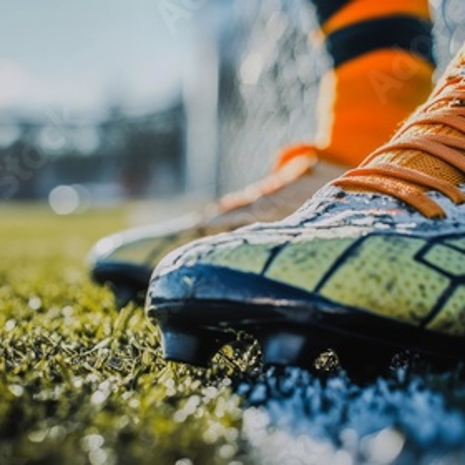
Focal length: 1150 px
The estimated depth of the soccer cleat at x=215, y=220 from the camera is 30.4 inches.
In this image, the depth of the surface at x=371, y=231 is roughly 19.1 inches.
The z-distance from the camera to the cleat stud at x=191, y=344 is 19.1 inches.
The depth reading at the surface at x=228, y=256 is 19.1 inches.
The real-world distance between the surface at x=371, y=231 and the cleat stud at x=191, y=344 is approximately 3.5 inches.
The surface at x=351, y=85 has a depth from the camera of 30.7 inches.
